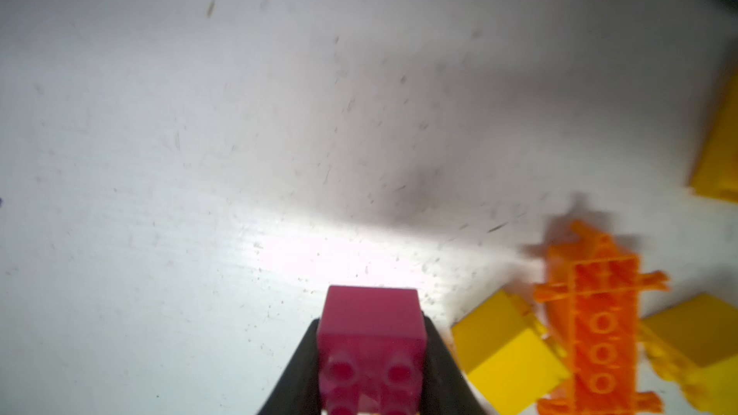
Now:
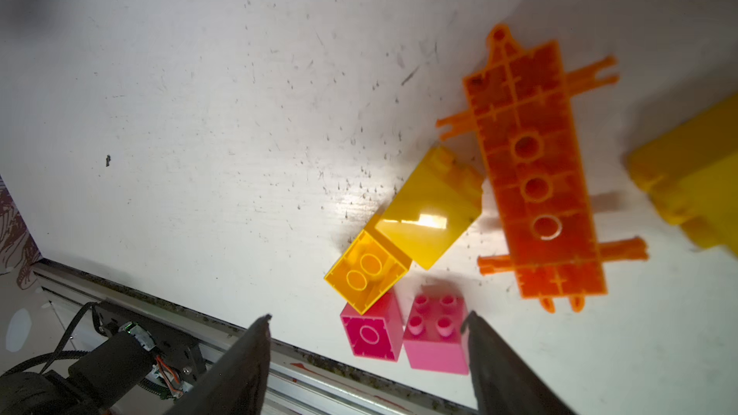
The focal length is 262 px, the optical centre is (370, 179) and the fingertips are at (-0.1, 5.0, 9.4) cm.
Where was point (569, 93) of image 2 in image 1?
[639, 291]
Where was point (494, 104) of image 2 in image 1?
[590, 286]
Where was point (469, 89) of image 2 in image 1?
[574, 271]
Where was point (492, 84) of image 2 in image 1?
[591, 272]
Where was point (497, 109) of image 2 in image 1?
[591, 291]
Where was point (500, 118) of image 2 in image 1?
[591, 298]
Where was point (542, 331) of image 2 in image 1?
out of view
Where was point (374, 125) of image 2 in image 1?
[451, 258]
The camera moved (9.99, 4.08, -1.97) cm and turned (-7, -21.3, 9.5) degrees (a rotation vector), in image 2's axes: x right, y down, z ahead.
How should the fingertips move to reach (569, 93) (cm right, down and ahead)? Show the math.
Match in image 1: (639, 291)
Lens distortion: small
With the camera's turn undone = (639, 291) rotated by (7, 21.3, -9.5) degrees = (988, 236)
Parallax in x = 988 - 569 = 419 px
Pixels from centre = 988 - 370 = 618 px
Depth = (focal length * move right - pixels from centre * move ahead) / parallax = (262 * 9.99 - 618 * (-1.97)) / 419 = (2617.38 - (-1217.46)) / 419 = 3834.84 / 419 = 9.2 cm
Right of the camera: about 6.9 cm
Down from the camera: about -2.8 cm
From the fingertips = (right, down, depth) - fingertips = (6.9, -2.8, 9.2) - (-0.1, 5.0, 9.4) = (7.0, -7.8, -0.2) cm
Would the fingertips close on that exact spot? no
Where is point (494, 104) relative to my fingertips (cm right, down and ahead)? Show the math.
Match in image 1: (590, 286)
Lens distortion: small
With the camera's turn undone = (590, 286) rotated by (7, 21.3, -9.5) degrees = (853, 233)
Parallax in x = 853 - 494 = 359 px
Pixels from centre = 853 - 370 = 483 px
Depth = (focal length * move right - pixels from centre * move ahead) / parallax = (262 * 9.99 - 483 * (-1.97)) / 359 = (2617.38 - (-951.51)) / 359 = 3568.89 / 359 = 9.9 cm
Right of the camera = (x - centre x) * depth / focal length = (494 - 370) * 9.9 / 262 = 4.7 cm
Down from the camera = (y - centre y) * depth / focal length = (104 - 179) * 9.9 / 262 = -2.8 cm
From the fingertips = (right, down, depth) - fingertips = (4.7, -2.8, 9.9) - (-0.1, 5.0, 9.4) = (4.8, -7.8, 0.5) cm
Would the fingertips close on that exact spot? no
